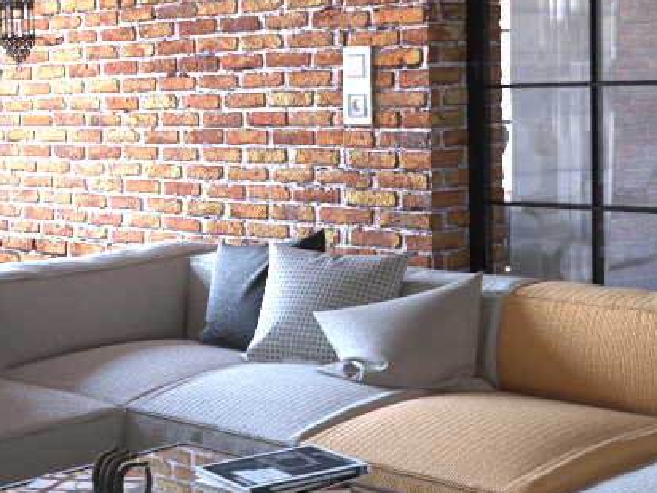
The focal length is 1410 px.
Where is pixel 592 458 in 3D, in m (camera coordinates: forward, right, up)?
(3.11, 0.58, -0.46)

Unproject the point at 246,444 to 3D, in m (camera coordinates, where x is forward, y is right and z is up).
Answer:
(3.47, -0.20, -0.48)

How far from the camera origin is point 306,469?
2.60m

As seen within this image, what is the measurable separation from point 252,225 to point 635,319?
6.06 ft

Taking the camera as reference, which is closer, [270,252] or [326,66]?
[270,252]

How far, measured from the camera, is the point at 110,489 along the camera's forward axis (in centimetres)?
224

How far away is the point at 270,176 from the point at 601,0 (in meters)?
1.39

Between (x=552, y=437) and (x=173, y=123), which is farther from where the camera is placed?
(x=173, y=123)

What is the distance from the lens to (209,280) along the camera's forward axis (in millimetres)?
4732

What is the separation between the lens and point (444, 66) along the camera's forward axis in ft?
14.7

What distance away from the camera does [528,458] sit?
3.08 meters

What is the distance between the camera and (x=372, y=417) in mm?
3458

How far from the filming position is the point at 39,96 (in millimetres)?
5960

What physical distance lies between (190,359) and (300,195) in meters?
0.94

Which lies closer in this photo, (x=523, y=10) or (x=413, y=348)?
(x=413, y=348)

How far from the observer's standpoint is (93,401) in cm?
385

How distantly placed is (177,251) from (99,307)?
0.45m

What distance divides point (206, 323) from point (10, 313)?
0.61 meters

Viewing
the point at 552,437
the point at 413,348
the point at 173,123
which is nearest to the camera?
the point at 552,437

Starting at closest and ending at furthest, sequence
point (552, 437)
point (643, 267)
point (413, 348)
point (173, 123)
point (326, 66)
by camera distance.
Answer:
point (552, 437) → point (413, 348) → point (643, 267) → point (326, 66) → point (173, 123)

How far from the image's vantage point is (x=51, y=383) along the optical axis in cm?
411

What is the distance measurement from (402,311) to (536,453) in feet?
2.75

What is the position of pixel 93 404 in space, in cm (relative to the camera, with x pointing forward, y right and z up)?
(381, -63, -42)
